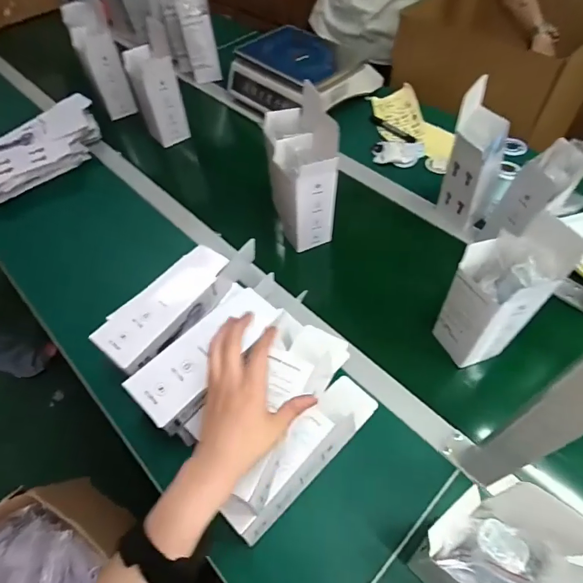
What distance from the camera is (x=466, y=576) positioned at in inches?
14.36

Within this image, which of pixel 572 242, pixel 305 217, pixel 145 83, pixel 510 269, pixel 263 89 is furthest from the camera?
pixel 263 89

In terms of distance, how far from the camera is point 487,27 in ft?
3.405

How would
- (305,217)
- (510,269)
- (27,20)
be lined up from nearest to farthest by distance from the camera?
(510,269)
(305,217)
(27,20)

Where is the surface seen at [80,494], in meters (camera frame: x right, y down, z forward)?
(-0.506, 0.488, 0.976)

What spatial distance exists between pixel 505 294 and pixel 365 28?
34.73 inches

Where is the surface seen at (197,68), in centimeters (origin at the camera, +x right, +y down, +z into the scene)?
(-25.1, -59.2, 108.0)

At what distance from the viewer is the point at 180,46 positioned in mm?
1055

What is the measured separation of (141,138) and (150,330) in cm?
74.6

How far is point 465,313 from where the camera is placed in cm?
55.9

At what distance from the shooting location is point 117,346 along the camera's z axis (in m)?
0.504

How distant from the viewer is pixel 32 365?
1427 mm

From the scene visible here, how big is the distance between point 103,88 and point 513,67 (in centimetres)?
93.7

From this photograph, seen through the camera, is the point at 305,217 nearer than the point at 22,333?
Yes

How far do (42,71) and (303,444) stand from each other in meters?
1.652

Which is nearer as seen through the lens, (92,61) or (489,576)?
(489,576)

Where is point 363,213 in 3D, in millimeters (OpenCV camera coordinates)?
(145, -158, 821)

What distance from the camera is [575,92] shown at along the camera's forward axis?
39.86 inches

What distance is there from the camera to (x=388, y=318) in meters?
0.813

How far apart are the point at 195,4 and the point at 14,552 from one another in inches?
50.87

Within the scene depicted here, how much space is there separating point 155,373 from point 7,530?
0.733 meters

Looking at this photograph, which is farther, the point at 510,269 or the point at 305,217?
the point at 305,217

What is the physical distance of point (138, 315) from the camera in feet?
1.752
